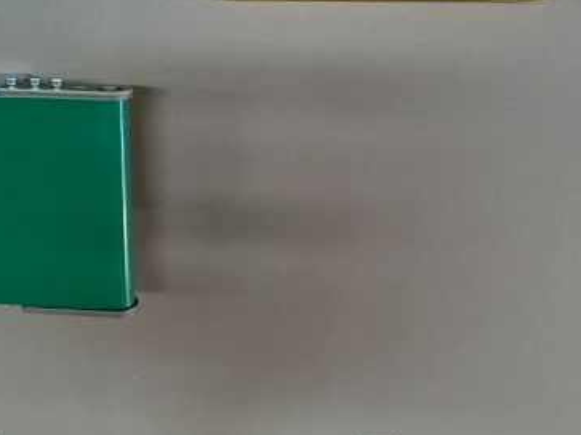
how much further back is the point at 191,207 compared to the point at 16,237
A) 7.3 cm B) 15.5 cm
A
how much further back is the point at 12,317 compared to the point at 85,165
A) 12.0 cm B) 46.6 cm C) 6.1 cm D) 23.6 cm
A
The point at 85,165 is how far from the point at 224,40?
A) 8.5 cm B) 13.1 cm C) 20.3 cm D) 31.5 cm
B
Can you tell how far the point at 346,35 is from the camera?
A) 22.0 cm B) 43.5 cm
B
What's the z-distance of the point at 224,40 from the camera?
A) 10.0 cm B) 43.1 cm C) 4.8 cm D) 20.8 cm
B
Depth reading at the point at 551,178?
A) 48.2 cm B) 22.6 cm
A
